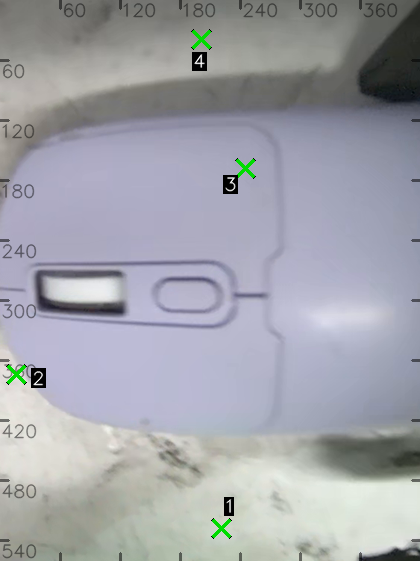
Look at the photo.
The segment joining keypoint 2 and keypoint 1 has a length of 62 millimeters.
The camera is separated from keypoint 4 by 109 millimeters.
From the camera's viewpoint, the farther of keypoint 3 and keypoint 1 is keypoint 1.
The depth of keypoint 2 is 120 millimeters.
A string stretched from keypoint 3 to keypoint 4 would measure 40 millimeters.
